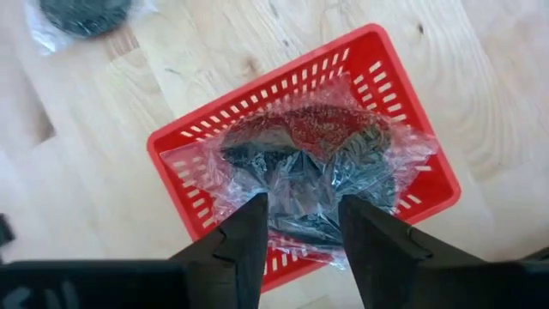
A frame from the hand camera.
offset to the red plastic basket at (x=361, y=54), gripper frame = 4.2 centimeters right, 5.5 centimeters up, 8.9 centimeters forward
the dark disc at (x=84, y=18) vertical misalignment, end effector frame = 8.2 centimeters up
required lateral move for the dark disc at (x=84, y=18) = Left
